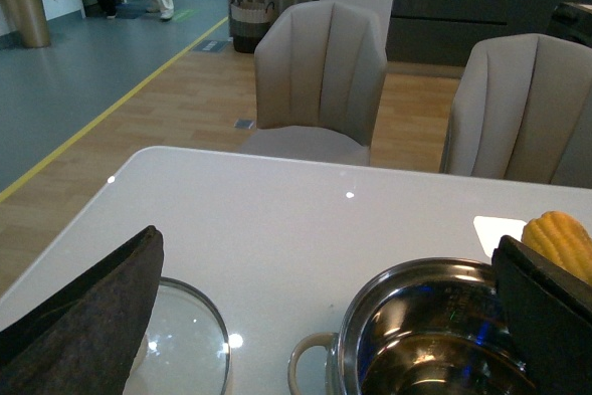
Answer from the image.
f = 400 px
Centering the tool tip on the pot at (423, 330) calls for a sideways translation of 119 mm to the right.
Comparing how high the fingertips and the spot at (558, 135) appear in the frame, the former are lower.
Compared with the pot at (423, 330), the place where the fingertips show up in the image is higher.
